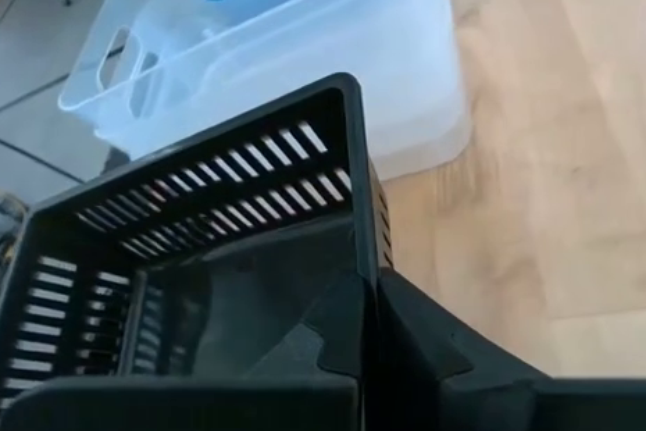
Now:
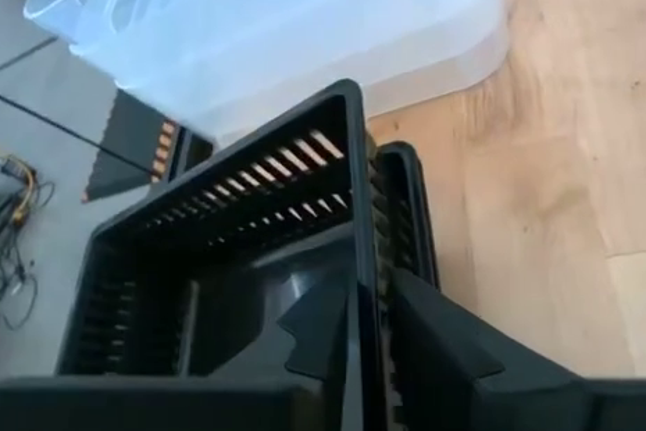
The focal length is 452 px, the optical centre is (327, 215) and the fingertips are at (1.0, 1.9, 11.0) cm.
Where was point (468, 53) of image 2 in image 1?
[437, 139]
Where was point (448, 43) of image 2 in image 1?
[424, 131]
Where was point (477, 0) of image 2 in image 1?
[448, 92]
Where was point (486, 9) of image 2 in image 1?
[456, 98]
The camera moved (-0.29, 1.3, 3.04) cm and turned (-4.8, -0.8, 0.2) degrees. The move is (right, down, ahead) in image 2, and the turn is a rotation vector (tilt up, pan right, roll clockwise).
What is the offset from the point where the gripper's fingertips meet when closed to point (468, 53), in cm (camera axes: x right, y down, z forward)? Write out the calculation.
Match in image 1: (437, 139)
Lens distortion: small
Corrected for the turn = (437, 139) rotated by (4.8, 0.8, -0.2) degrees = (445, 99)
Parallax in y = 99 - 53 = 46 px
Pixels from centre = 99 - 215 = -116 px
Depth = (focal length * move down - pixels from centre * move ahead) / parallax = (452 * 1.3 - (-116) * 3.04) / 46 = (587.6 - (-352.64)) / 46 = 940.24 / 46 = 20.4 cm
Right of the camera = (x - centre x) * depth / focal length = (468 - 327) * 20.4 / 452 = 6.4 cm
Down from the camera = (y - centre y) * depth / focal length = (53 - 215) * 20.4 / 452 = -7.3 cm
From the fingertips = (right, down, depth) - fingertips = (6.4, -7.3, 20.4) - (1.0, 1.9, 11.0) = (5.4, -9.2, 9.4) cm
Between the fingers? no
